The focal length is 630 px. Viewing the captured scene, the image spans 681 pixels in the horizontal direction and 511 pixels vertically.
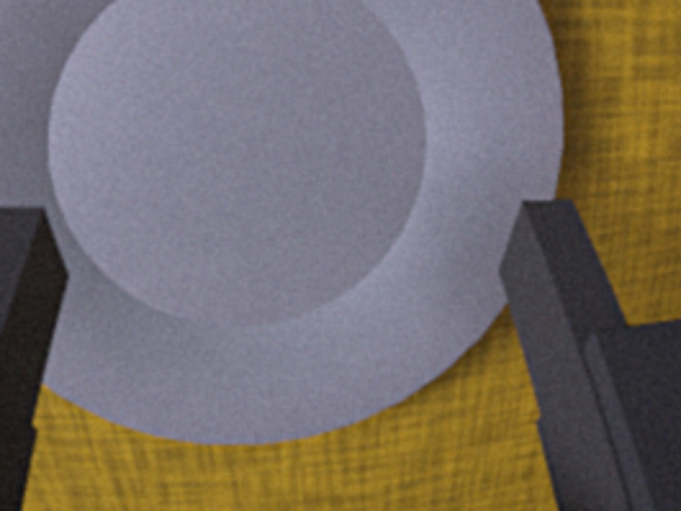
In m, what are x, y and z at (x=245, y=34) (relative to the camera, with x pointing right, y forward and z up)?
(-0.032, 0.202, 0.075)

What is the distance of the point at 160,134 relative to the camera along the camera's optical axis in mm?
210

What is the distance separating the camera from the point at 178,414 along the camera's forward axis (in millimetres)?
245

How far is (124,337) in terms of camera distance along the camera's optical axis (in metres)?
0.23

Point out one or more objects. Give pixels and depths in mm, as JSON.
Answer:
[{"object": "plate", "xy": [242, 116], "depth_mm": 213}]

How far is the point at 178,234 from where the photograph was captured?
0.23 meters

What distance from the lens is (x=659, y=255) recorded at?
0.905 feet

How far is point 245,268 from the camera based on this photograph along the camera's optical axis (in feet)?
0.77

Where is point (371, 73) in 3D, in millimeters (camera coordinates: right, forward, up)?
(11, 215, 64)

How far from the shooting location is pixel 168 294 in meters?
0.23

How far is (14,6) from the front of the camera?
177mm
